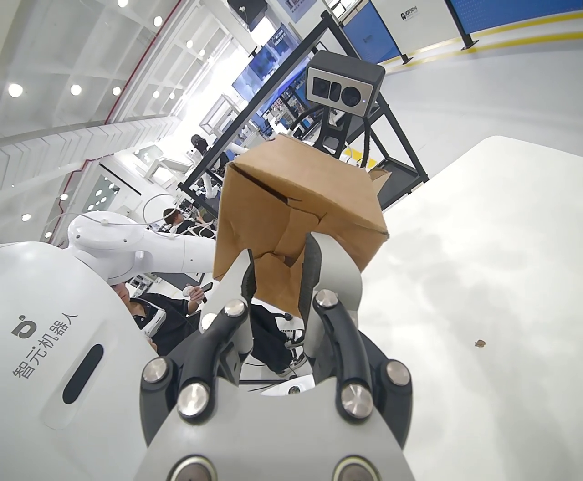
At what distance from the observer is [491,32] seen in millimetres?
2183

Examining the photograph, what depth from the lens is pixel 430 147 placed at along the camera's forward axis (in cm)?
182.9

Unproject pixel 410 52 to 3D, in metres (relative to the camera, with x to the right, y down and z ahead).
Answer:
(2.055, -3.044, 3.324)

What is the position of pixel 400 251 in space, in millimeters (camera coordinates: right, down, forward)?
(277, 34, 521)

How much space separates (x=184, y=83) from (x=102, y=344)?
670.3 cm

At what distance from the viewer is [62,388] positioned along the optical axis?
0.700 ft

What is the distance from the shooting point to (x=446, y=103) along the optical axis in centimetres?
204.5

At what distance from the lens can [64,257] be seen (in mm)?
297

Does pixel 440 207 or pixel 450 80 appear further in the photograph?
pixel 450 80

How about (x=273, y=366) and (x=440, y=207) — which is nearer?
(x=440, y=207)

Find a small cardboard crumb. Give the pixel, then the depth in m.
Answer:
(479, 343), 0.314 m

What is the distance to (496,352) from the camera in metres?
0.29

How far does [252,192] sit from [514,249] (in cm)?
47.7

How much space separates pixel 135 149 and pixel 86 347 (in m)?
6.34

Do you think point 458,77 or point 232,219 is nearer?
point 232,219

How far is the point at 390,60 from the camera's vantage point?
12.852ft

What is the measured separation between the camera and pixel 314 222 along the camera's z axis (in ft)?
0.42

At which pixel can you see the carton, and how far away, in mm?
(295,201), 124 mm

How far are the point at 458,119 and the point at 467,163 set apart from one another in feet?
6.00
